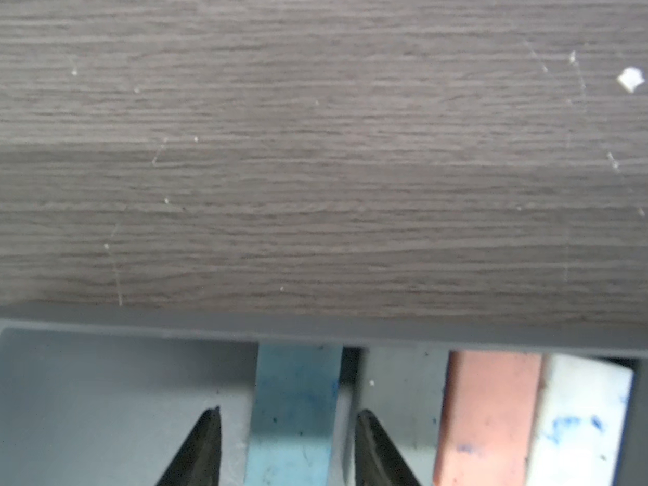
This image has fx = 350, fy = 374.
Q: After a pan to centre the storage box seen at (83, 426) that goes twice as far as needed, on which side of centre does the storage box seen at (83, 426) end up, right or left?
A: Right.
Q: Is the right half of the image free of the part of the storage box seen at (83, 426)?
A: Yes.
